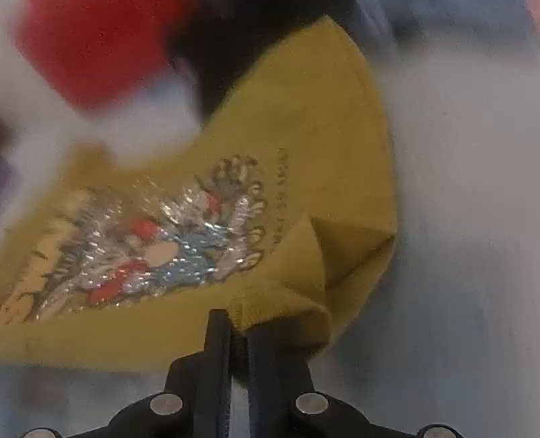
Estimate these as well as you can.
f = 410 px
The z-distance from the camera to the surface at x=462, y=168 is 29.5 centimetres.
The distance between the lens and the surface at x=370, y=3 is 37.2 centimetres.
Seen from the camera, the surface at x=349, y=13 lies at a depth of 37.2 centimetres.
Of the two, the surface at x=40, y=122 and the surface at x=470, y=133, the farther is the surface at x=40, y=122.
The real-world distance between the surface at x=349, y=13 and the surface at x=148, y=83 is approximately 36.8 centimetres.
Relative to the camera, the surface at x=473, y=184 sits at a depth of 28.3 centimetres.
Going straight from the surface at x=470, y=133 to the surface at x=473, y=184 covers 5.4 centimetres.
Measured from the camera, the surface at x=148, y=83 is 61.6 centimetres away.
